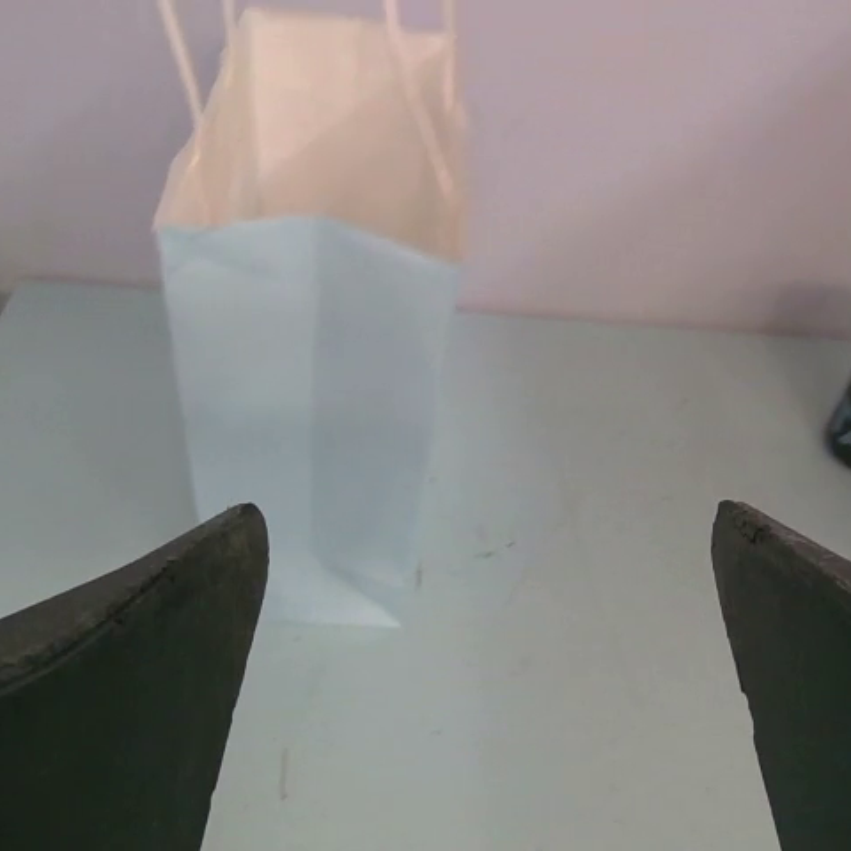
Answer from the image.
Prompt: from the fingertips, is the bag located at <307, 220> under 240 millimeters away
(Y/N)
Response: Y.

